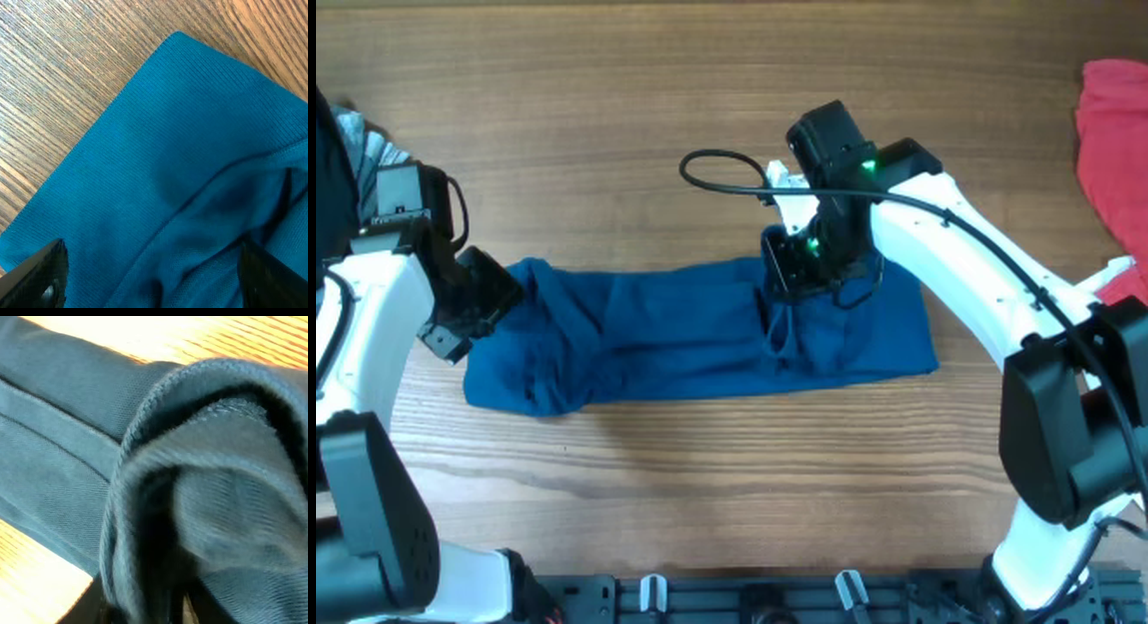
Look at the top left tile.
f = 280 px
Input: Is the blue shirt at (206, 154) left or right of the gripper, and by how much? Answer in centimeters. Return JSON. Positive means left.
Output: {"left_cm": -2.7}
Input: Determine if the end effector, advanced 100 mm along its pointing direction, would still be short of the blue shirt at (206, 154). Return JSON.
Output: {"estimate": false}
